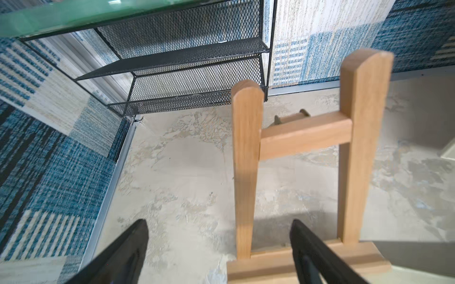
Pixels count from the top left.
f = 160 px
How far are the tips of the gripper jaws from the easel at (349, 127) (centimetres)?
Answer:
11.3 centimetres
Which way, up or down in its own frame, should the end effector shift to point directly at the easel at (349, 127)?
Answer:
up
